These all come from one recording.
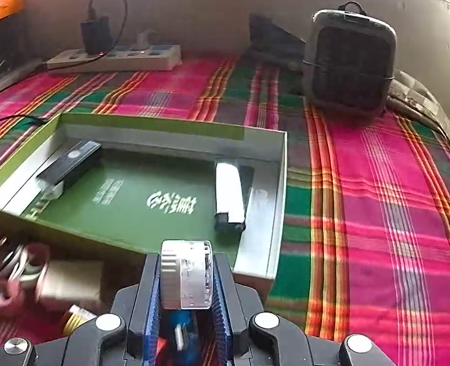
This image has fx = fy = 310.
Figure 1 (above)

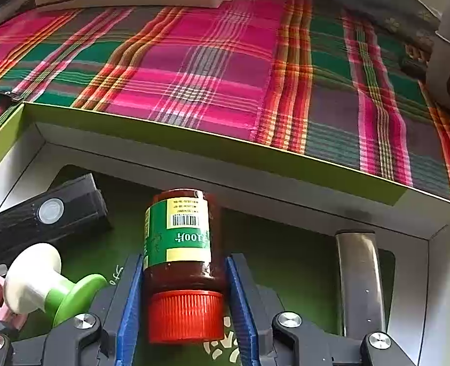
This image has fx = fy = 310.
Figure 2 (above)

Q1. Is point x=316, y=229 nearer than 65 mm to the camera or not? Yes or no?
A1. No.

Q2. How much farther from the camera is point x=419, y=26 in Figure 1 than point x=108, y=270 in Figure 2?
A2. 296 mm.

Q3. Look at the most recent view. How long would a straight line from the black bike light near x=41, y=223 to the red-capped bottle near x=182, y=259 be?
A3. Around 66 mm.

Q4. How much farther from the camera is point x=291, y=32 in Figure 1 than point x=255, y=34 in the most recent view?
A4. 237 mm.

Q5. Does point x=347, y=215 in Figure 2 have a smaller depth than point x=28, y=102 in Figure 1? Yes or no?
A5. Yes.

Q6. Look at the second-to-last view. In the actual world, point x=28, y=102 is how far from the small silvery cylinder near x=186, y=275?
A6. Around 451 mm.

